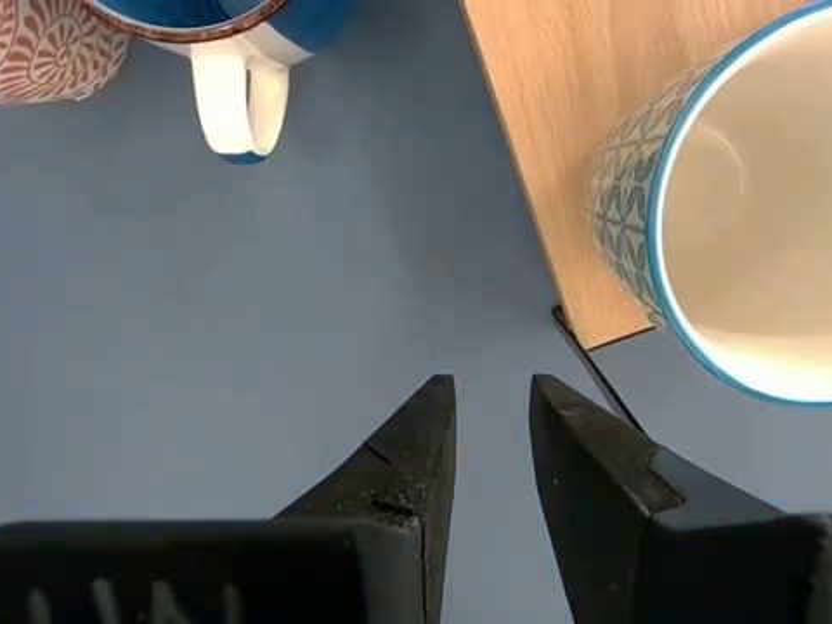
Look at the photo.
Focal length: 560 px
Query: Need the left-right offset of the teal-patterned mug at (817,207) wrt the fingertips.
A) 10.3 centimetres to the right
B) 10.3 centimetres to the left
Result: A)
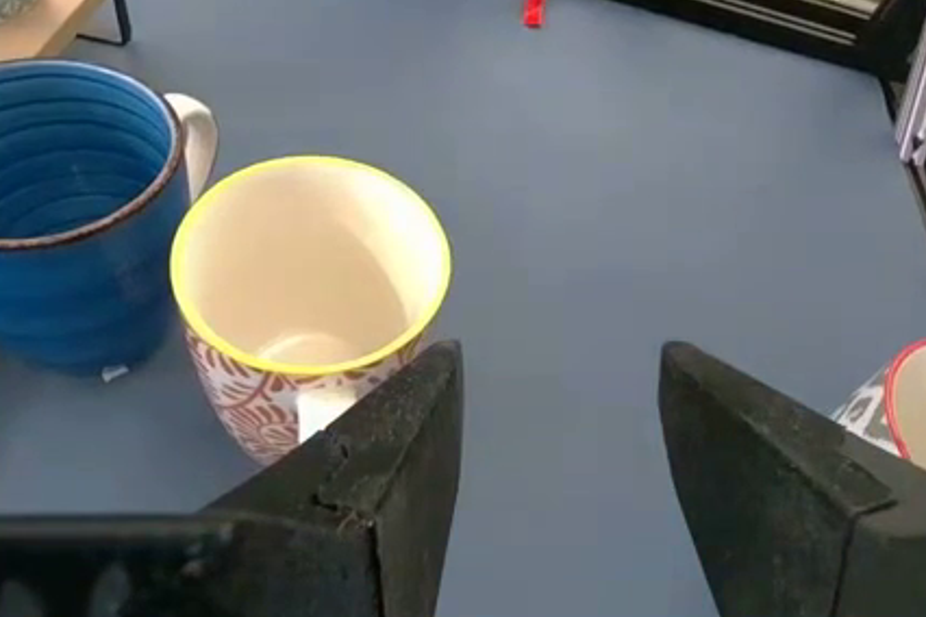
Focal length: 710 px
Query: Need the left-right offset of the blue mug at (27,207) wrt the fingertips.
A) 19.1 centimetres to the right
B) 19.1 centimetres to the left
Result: B)
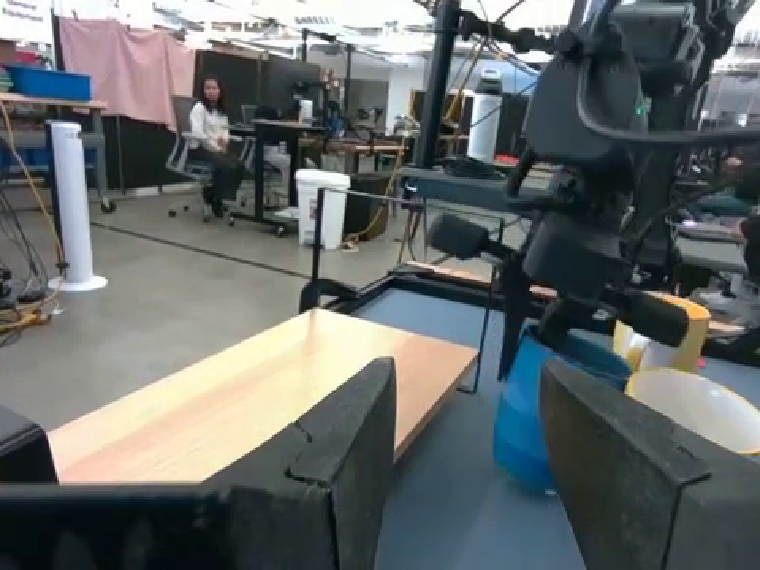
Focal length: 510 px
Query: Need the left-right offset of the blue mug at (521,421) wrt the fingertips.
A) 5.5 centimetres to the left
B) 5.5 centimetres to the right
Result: B)
